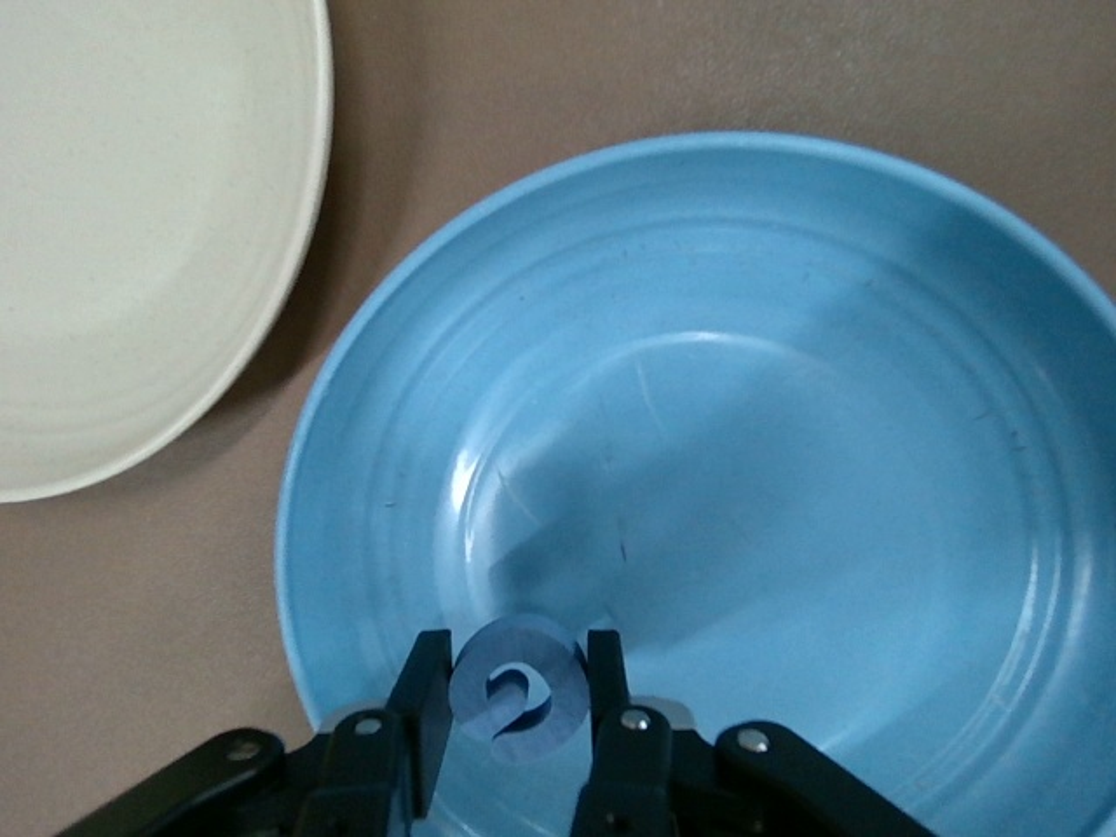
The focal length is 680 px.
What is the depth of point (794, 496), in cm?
16.2
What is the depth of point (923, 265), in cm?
14.2
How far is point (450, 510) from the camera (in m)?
0.17
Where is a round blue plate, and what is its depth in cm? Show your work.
Position in the image: (754, 401)
Edges: (688, 707), (789, 137)
Span in the image = √((789 - 688)² + (707 - 137)²) = 579 px
Real span ≈ 13.6 cm
Distance from the camera = focal length × real span / span in the image = 680 × 13.6 / 579 = 16.0 cm
